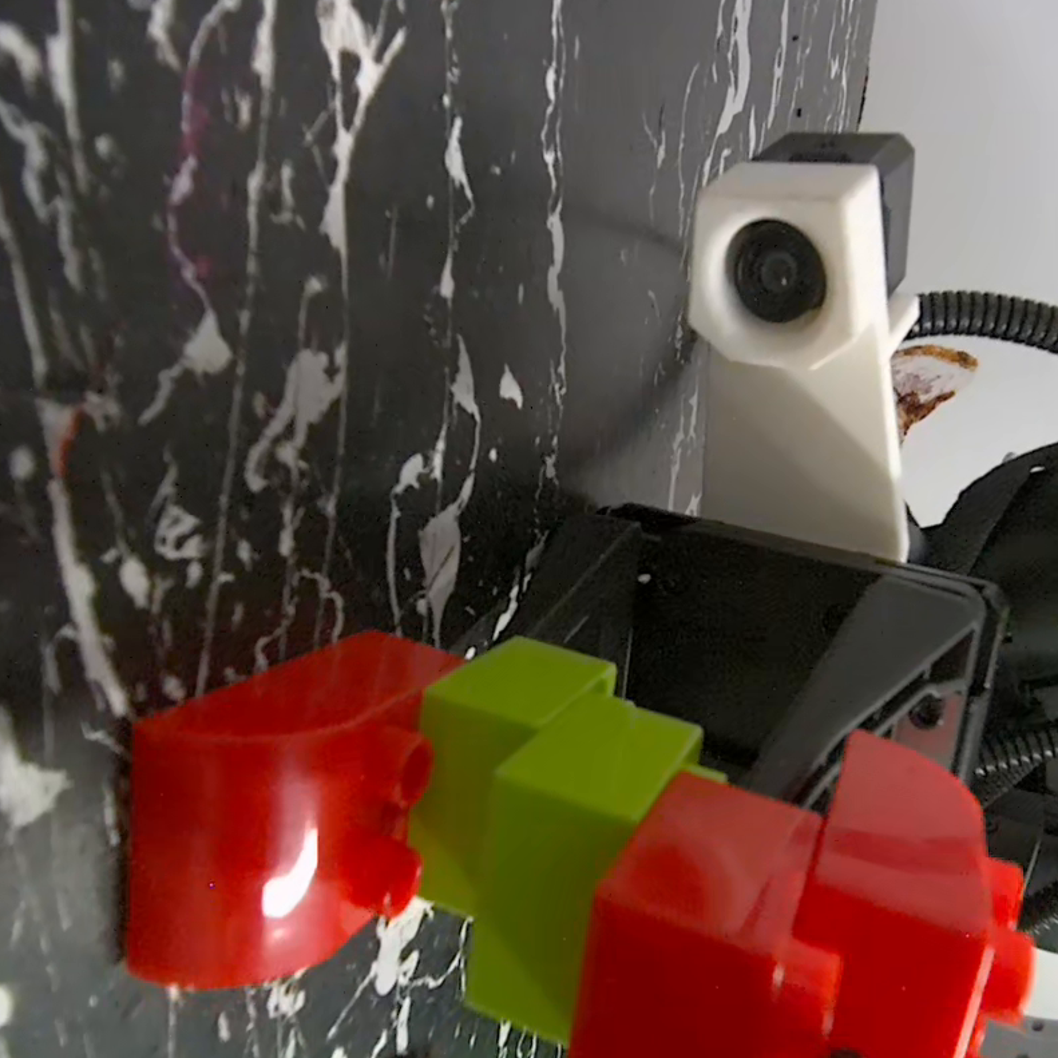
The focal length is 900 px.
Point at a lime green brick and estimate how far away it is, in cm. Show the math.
Location: (494, 702)
Edges: (421, 854), (548, 644)
Size in the image = √((548 − 421)² + (854 − 644)²) = 245 px
True size ≈ 3.4 cm
Distance = focal length × true size / size in the image = 900 × 3.4 / 245 = 12.5 cm
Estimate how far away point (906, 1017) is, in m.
0.092
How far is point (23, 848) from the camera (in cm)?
9.1
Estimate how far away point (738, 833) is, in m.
0.103
